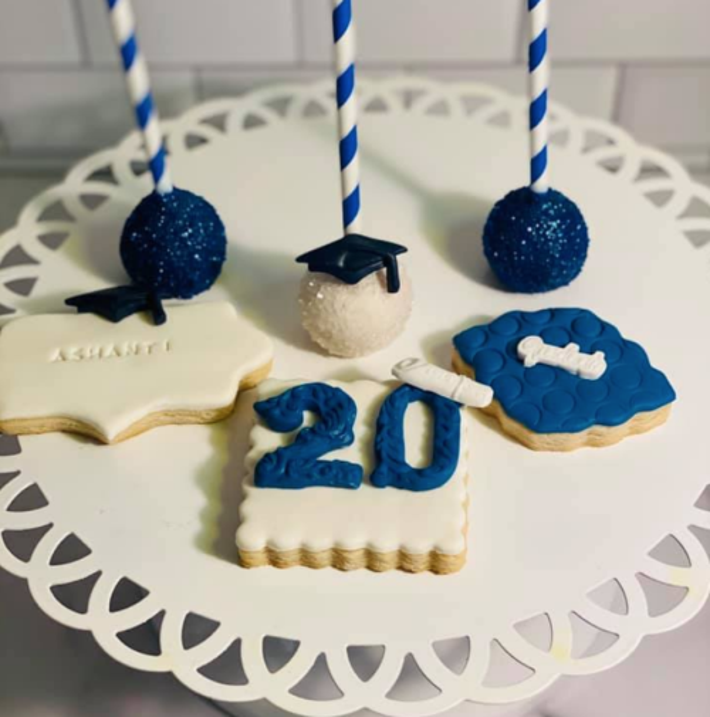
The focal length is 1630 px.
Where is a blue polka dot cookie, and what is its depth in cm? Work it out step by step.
Location: (564, 379)
Opposite edges: (453, 342), (669, 411)
Apparent span = √((669 − 453)² + (411 − 342)²) = 227 px
True span ≈ 7.5 cm
Distance = focal length × true span ÷ apparent span = 1630 × 7.5 ÷ 227 = 53.9 cm
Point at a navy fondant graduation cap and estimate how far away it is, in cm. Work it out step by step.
Location: (355, 259)
Opposite edges: (297, 257), (396, 261)
Apparent span = √((396 − 297)² + (261 − 257)²) = 99 px
True span ≈ 3.3 cm
Distance = focal length × true span ÷ apparent span = 1630 × 3.3 ÷ 99 = 54.3 cm
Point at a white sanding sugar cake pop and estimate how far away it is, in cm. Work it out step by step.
Location: (354, 296)
Opposite edges: (347, 355), (362, 236)
Apparent span = √((362 − 347)² + (355 − 236)²) = 120 px
True span ≈ 4.0 cm
Distance = focal length × true span ÷ apparent span = 1630 × 4.0 ÷ 120 = 54.3 cm
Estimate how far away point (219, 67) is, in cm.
73.4
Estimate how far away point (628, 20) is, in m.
0.713
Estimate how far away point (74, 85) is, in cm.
75.2
